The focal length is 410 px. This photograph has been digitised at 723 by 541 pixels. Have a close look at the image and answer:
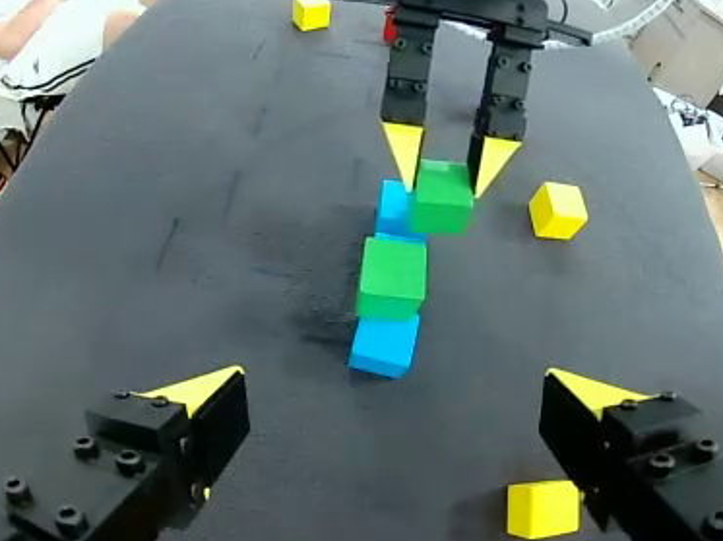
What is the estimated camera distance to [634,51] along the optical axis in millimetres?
1555

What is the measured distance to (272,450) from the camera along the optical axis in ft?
0.66

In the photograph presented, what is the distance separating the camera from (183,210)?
0.26 meters

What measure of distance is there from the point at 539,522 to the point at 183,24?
534mm

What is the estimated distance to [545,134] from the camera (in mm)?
338

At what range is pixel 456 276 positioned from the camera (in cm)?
26.1

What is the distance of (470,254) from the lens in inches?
10.63

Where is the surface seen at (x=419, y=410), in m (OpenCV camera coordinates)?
(0.032, 0.080, 0.221)

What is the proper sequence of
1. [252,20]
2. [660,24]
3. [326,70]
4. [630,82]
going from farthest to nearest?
[660,24], [630,82], [252,20], [326,70]

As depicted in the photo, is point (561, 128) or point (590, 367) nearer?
point (590, 367)

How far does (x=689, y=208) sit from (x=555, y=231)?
207 millimetres

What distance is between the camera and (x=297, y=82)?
13.03 inches

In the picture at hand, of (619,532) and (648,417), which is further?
(619,532)

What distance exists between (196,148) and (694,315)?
1.431 feet

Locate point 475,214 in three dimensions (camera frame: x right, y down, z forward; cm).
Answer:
(8.3, -4.0, 28.6)

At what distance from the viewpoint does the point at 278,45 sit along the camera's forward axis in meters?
0.35

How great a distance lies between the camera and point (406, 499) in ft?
0.65

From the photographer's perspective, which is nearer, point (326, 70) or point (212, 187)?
point (212, 187)

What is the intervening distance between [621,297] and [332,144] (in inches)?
9.99

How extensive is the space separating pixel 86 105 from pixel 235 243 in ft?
0.74

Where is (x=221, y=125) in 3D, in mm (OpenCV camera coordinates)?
(-114, -113, 299)

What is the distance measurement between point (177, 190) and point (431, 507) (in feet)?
0.85

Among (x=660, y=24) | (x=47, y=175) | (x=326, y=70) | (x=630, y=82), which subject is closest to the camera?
(x=47, y=175)
